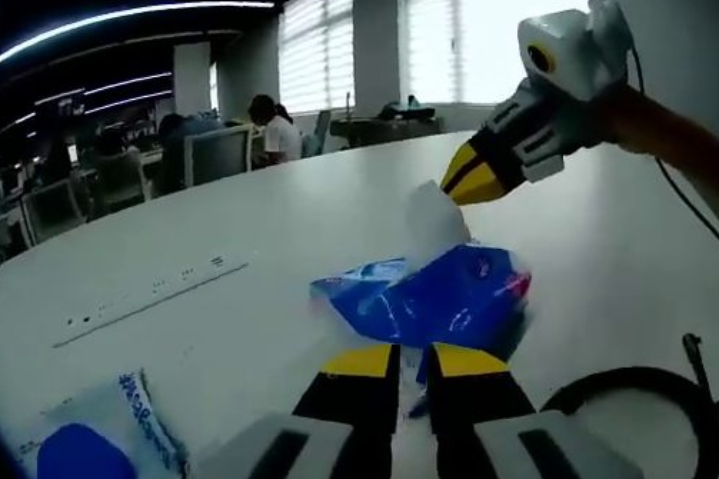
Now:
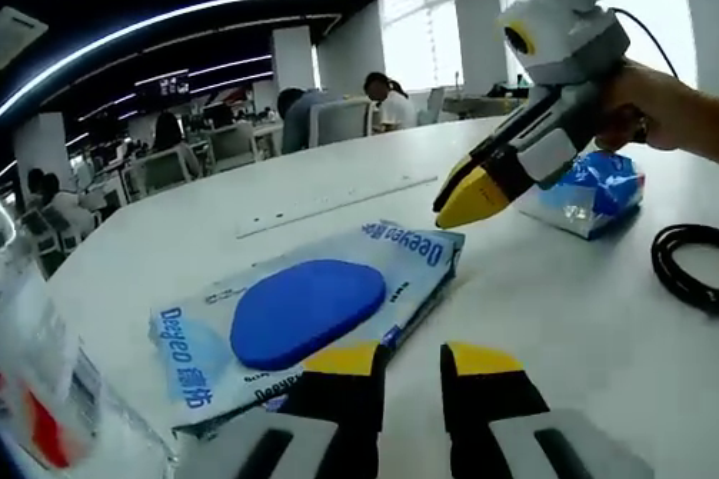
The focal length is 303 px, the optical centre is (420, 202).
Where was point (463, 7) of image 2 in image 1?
[361, 25]
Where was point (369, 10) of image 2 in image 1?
[269, 27]
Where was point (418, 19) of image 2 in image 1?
[314, 37]
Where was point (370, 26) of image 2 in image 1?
[268, 44]
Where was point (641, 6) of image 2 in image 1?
hidden
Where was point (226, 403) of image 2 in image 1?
out of view
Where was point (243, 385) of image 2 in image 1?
out of view
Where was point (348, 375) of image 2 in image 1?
on the gripper
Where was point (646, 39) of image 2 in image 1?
hidden
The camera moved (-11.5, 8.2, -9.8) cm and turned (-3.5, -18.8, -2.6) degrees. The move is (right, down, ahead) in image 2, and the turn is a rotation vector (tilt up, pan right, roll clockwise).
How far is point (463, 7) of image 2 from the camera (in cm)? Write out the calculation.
Same point in image 1: (361, 25)
Lens distortion: too large to triangulate
Depth ~ 288.4 cm
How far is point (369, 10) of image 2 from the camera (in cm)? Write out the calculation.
Same point in image 1: (269, 27)
Lens distortion: too large to triangulate
Depth ~ 444.0 cm
